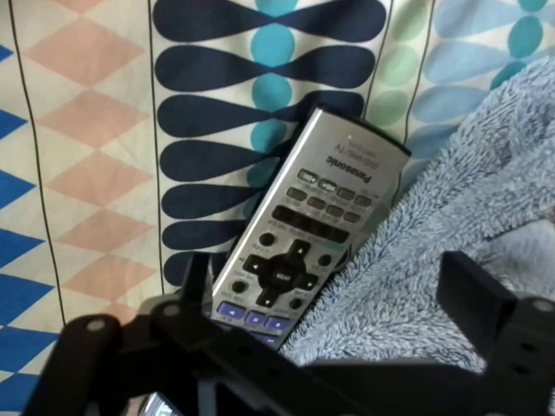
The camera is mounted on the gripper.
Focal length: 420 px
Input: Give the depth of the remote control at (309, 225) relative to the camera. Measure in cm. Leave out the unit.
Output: 20
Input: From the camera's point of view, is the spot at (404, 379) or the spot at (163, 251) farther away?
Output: spot at (163, 251)
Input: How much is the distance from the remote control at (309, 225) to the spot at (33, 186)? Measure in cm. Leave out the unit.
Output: 12
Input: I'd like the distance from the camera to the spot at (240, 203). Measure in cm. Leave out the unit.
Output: 20
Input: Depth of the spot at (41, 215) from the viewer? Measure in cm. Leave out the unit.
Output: 17
